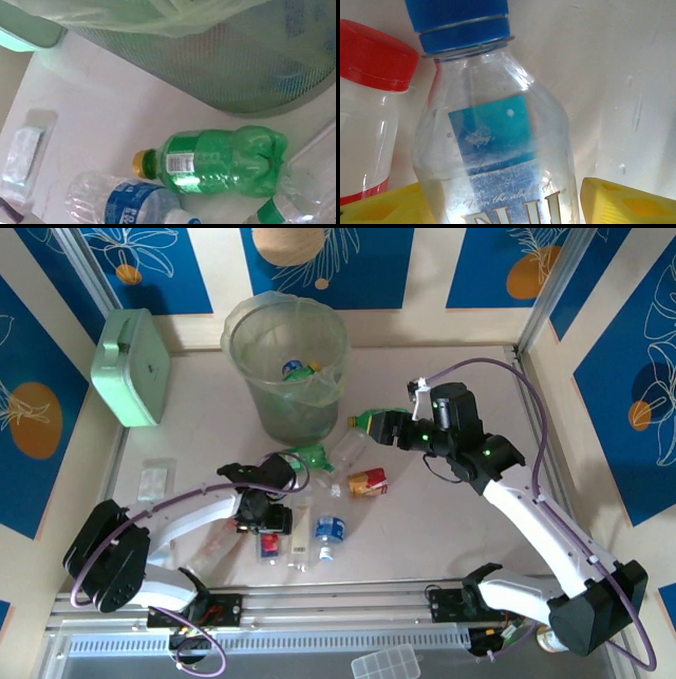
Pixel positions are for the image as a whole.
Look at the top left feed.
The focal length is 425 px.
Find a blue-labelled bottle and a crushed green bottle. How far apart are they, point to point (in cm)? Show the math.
Blue-labelled bottle: at (133, 212), depth ~ 38.4 cm
Crushed green bottle: at (223, 158), depth ~ 35.9 cm
Gap across the image ~ 9.5 cm
Depth gap = 38.4 - 35.9 = 2.5 cm
Straight-line distance = sqrt(gap across the image**2 + depth gap**2) = sqrt(9.5**2 + 2.5**2) = 9.8 cm
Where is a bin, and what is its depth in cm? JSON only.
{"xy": [286, 24], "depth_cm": 30.1}
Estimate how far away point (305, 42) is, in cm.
32.7
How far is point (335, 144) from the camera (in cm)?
30.6
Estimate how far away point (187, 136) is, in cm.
38.9
